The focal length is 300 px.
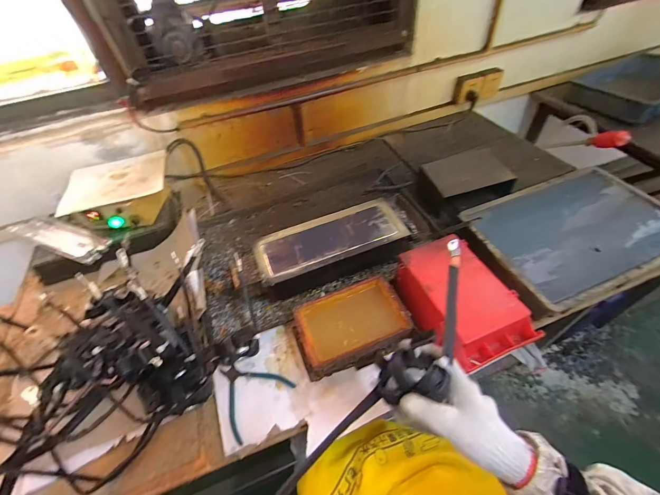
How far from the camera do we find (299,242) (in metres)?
0.70

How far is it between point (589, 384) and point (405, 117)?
4.811 ft

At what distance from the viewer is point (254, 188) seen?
100.4cm

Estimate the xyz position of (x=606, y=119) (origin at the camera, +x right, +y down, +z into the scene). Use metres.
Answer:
(0.962, -0.445, 1.055)

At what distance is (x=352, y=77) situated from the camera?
101.0 centimetres

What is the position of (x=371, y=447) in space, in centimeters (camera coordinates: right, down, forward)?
(6.9, 33.3, 50.6)

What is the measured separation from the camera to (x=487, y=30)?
3.318ft

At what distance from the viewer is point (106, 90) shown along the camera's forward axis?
857 mm

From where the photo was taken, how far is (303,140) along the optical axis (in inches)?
42.63

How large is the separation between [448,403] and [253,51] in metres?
0.97

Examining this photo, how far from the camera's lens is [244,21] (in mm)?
838

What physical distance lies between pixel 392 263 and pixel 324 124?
59.7 centimetres

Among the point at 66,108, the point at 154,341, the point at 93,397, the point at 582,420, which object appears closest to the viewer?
the point at 154,341

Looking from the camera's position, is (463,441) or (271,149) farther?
(271,149)

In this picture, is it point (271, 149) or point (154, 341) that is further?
point (271, 149)

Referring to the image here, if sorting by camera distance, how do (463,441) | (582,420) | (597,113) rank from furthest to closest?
(582,420), (597,113), (463,441)

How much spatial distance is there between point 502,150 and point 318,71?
0.74 m

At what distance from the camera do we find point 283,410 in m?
0.55

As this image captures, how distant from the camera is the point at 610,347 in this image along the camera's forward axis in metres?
1.55

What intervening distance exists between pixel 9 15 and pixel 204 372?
117.4 centimetres

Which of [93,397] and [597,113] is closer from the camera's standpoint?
[93,397]

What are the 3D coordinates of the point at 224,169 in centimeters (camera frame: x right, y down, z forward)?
(-38.2, -28.2, 110.0)

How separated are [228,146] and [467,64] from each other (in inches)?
35.92
